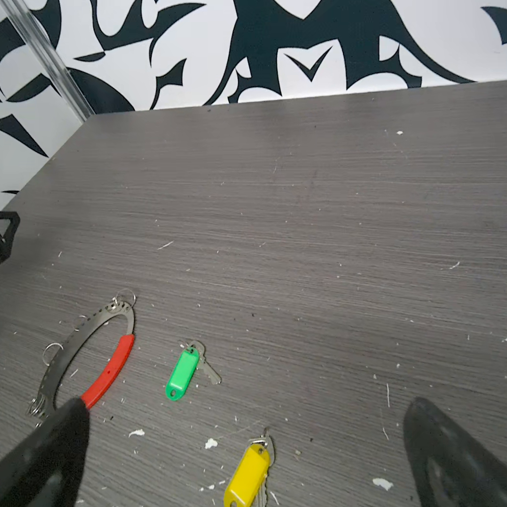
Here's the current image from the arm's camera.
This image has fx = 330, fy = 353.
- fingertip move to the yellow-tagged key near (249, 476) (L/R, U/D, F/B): Right 0.3cm, down 19.3cm, forward 8.6cm.
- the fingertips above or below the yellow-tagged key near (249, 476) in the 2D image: Above.
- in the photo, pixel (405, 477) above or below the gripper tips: Below.
